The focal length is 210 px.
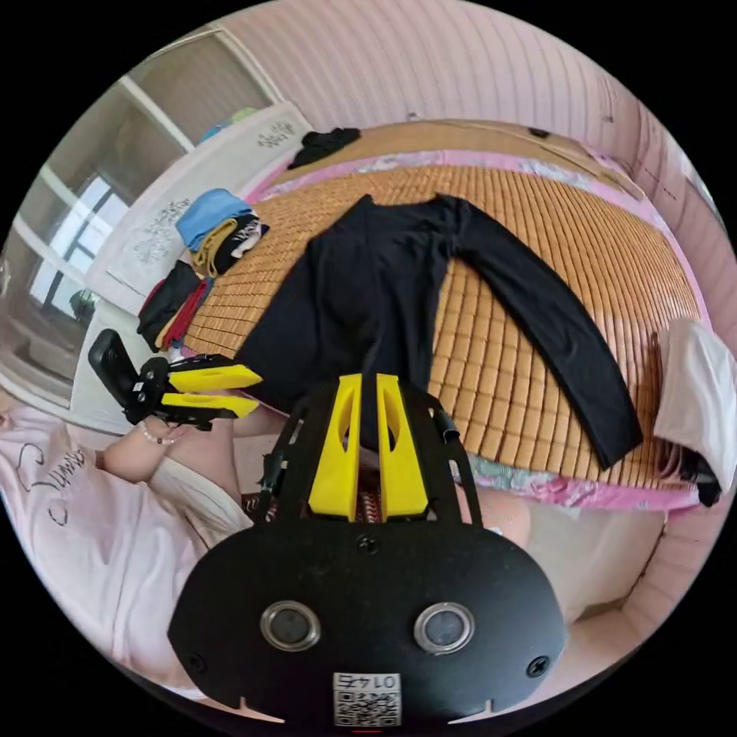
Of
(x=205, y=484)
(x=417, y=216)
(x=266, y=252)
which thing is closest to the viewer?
(x=205, y=484)

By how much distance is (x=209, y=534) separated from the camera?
0.224 metres

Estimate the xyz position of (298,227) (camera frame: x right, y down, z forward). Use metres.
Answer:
(-0.210, -0.433, 0.529)

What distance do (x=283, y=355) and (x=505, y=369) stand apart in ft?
1.176

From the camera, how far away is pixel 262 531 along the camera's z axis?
0.045 meters

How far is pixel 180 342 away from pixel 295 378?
0.555 metres

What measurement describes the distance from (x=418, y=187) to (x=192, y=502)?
848 mm

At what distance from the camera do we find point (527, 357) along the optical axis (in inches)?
9.60

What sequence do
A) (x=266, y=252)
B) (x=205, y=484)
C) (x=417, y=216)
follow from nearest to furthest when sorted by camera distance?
(x=205, y=484)
(x=417, y=216)
(x=266, y=252)

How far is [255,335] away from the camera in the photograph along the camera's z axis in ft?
1.359

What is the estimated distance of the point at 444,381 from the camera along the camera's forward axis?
0.272 meters

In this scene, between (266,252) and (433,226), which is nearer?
(433,226)

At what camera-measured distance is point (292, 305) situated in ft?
1.327

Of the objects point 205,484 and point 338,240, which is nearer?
point 205,484

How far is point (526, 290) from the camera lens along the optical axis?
0.268 meters

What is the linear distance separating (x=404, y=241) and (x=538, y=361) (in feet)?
1.025

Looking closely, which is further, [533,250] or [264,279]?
[264,279]

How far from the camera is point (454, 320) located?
293mm

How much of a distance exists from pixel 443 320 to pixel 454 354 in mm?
57

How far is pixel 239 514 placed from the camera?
292 millimetres

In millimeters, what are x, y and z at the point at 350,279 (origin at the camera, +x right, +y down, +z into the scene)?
(-35, -174, 371)

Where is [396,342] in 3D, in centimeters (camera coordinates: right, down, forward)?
(4.0, -4.8, 31.3)

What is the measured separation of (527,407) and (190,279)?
89.3 centimetres
